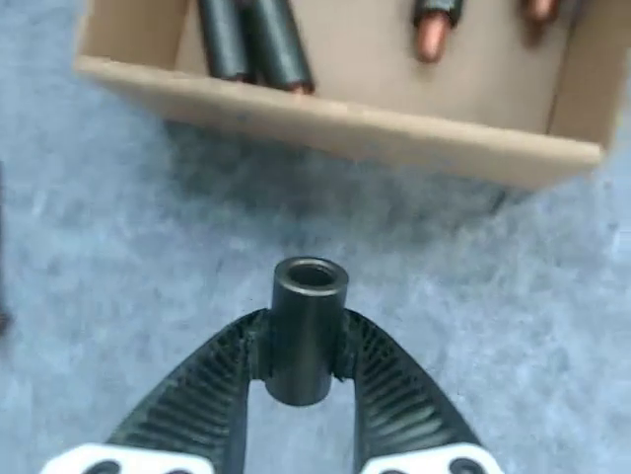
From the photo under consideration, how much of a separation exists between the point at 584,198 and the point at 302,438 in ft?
0.451

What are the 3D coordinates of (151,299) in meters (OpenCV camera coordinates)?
(-0.072, 0.025, 0.182)

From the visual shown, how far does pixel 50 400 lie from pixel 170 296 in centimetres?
6.8

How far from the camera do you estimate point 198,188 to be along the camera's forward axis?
181 mm

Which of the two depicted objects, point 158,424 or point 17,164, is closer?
point 158,424

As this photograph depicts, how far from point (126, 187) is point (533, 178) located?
155 millimetres

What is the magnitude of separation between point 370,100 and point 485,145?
6.5 cm

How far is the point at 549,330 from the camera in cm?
16.1

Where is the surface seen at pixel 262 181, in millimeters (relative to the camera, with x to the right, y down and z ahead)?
(-26, -23, 178)

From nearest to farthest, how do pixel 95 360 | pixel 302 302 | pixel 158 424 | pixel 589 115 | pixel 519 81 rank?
pixel 158 424
pixel 302 302
pixel 589 115
pixel 519 81
pixel 95 360

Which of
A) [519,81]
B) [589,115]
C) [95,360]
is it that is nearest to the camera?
[589,115]

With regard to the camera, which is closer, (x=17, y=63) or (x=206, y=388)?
(x=206, y=388)

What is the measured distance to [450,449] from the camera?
77 millimetres

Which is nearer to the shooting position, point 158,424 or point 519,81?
point 158,424

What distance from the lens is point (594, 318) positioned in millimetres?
159

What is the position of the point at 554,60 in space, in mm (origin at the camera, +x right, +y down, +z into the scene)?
(83, -64, 163)

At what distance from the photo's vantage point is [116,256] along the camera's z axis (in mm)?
185

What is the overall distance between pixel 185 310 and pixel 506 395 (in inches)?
4.97

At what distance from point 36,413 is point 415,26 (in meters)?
0.218

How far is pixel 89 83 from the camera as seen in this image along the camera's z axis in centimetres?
19.1

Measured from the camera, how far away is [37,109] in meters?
0.193

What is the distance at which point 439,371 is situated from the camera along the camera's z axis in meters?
0.166

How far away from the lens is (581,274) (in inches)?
6.31
